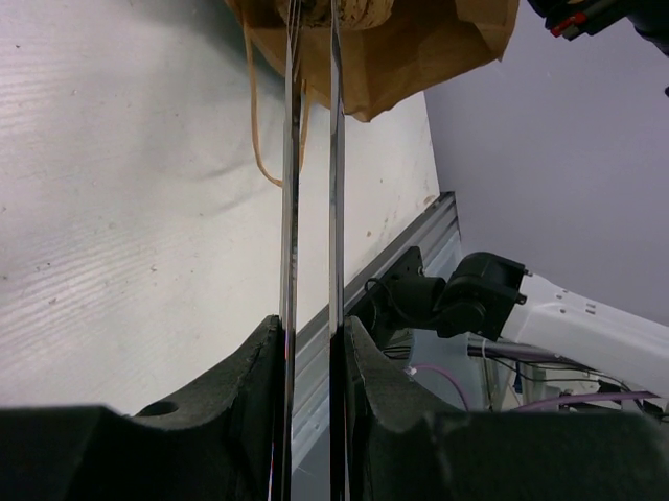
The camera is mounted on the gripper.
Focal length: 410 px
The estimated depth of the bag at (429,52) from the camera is 32.5 cm.
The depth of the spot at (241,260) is 31.3 cm.
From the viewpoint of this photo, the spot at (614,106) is 56.0 cm away.
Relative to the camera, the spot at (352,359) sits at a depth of 10.0 cm.
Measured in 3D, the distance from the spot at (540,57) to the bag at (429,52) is 35.5 cm.
